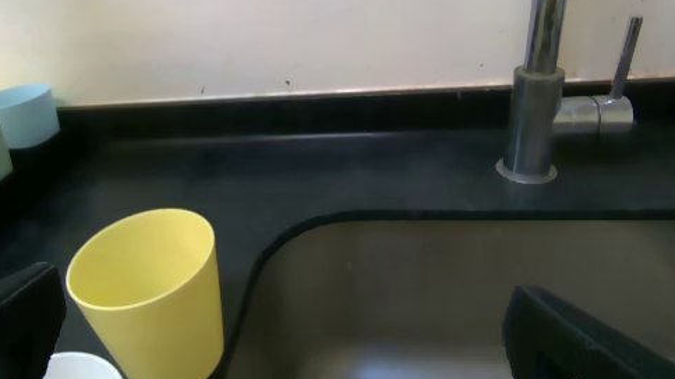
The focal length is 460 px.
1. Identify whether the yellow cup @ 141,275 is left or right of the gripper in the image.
Left
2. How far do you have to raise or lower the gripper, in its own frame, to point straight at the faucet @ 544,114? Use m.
Down 0.081 m
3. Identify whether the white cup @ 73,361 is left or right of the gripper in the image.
Left
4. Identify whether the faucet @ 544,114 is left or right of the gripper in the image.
Right
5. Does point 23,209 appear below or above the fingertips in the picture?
Above
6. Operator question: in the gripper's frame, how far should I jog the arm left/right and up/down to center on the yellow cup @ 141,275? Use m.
Left 0.086 m, down 0.122 m
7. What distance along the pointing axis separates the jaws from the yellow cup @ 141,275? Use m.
Approx. 0.127 m
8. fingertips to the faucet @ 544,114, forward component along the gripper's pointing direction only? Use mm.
Approx. 266 mm
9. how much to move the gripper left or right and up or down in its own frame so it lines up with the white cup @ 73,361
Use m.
Left 0.080 m, down 0.077 m
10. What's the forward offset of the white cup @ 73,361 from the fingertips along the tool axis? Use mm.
Approx. 39 mm
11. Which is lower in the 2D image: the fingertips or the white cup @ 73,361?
The white cup @ 73,361
